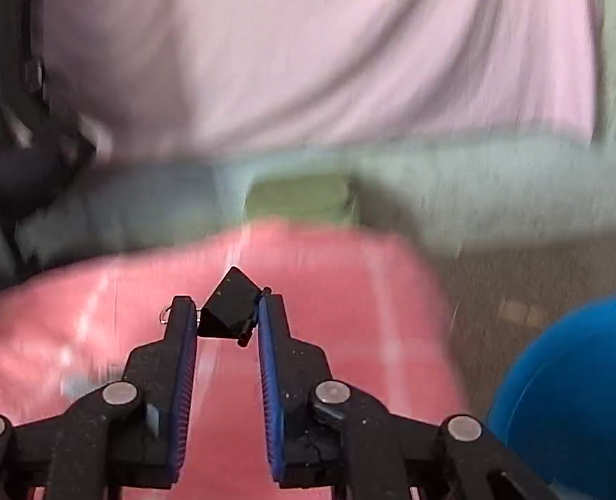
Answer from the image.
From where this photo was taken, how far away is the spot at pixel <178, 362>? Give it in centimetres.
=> The spot at pixel <178, 362> sits about 9.0 cm away.
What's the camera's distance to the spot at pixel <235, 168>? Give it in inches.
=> Its depth is about 43.1 in.
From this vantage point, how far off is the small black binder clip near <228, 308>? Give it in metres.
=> 0.131 m or so.
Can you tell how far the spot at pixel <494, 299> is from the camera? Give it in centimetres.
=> I'd estimate 100.9 cm.
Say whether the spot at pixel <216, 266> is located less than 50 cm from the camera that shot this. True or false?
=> True.
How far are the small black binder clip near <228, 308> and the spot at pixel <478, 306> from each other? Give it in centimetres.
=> ~98.8 cm
